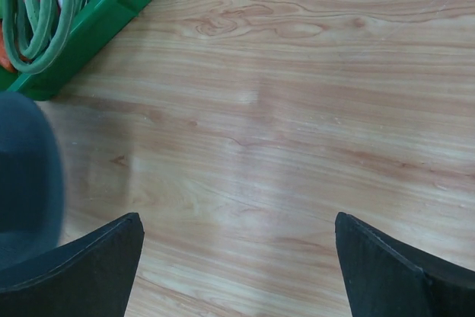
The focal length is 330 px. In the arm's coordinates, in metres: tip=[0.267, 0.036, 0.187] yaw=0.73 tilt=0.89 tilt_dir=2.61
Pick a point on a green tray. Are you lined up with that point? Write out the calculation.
Green tray: pixel (103, 17)
Going straight down, the gripper lands at: (299, 191)
Offset right in the image ≈ -0.196 m
Offset up in the image ≈ 0.180 m
Image right, in the arm's axes = (cos(yaw), sin(yaw)) = (cos(0.73), sin(0.73)) = (0.745, 0.667)
Image up, in the arm's axes = (-sin(yaw), cos(yaw)) = (-0.667, 0.745)
Move = offset right × image right + offset up × image up = -0.196 × (0.745, 0.667) + 0.180 × (-0.667, 0.745) = (-0.266, 0.003) m
New position = tip + move = (0.267, 0.036) + (-0.266, 0.003) = (0.001, 0.039) m
Distance to move = √((-0.266)² + 0.003²) = 0.266 m
Lined up (within 0.02 m)? 0.266 ≥ 0.02, so no
